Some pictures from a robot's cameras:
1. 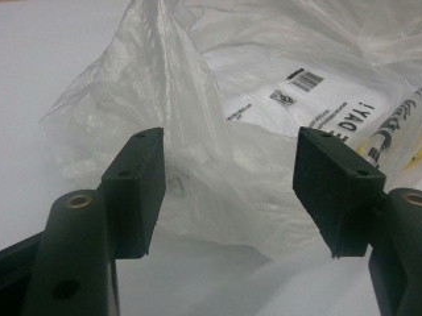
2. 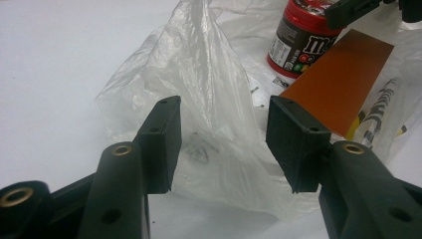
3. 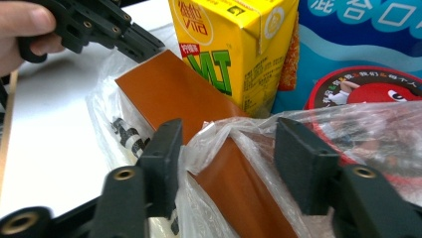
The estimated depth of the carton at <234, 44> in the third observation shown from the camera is 0.104 m.
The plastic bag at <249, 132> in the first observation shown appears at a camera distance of 0.150 m.
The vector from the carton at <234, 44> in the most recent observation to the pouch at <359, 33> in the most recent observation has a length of 0.063 m.
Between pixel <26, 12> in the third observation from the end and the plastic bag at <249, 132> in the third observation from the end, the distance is 0.330 m.
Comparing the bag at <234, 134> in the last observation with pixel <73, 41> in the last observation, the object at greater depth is pixel <73, 41> in the last observation.
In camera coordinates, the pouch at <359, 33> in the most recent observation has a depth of 0.107 m.
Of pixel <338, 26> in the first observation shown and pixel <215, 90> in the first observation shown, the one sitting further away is pixel <338, 26> in the first observation shown.
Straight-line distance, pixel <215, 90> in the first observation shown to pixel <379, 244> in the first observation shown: 0.101 m.
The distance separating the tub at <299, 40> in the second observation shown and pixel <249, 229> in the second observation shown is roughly 0.192 m.
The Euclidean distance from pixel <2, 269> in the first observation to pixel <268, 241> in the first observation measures 0.100 m.
